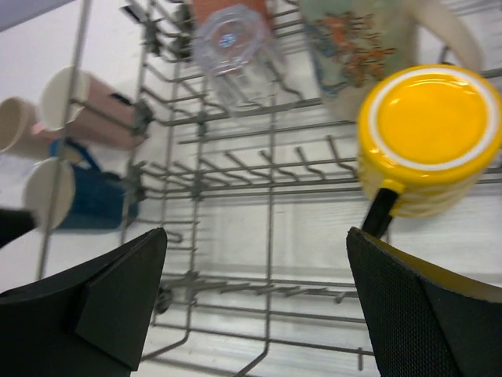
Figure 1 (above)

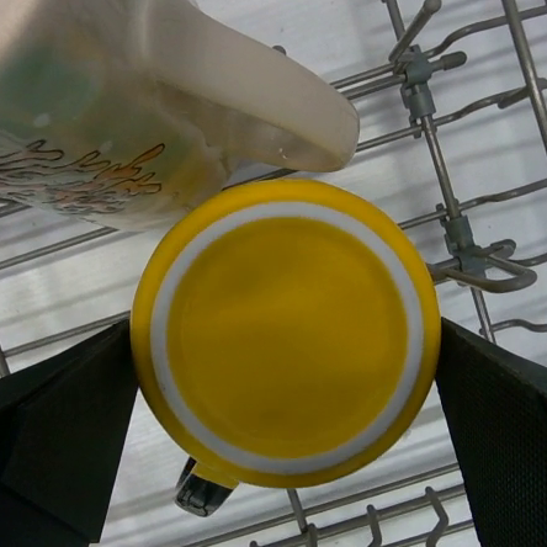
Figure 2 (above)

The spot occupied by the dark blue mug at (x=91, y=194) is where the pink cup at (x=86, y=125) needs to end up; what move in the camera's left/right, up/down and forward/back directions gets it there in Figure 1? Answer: 0.013 metres right; 0.080 metres down; 0.014 metres back.
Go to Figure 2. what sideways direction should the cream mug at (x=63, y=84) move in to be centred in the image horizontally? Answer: Right.
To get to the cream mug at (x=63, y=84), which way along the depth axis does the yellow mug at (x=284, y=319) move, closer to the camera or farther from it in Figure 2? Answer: Closer.
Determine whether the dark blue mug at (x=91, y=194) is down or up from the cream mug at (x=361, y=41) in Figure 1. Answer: Down.
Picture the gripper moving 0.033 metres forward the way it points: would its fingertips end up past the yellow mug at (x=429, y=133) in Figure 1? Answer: Nope.
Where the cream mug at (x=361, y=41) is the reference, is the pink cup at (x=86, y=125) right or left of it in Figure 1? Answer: Left.
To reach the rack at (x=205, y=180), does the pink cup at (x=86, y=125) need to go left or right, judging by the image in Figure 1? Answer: Right.
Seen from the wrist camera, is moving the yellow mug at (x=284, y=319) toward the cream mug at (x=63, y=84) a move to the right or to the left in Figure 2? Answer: Left.
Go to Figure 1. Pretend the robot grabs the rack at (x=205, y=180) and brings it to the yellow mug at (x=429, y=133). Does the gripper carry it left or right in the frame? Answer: Right.
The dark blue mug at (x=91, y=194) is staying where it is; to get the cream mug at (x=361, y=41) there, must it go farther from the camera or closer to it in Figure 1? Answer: Farther.
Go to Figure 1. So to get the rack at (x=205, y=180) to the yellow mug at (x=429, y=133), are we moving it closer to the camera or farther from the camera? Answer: Closer.
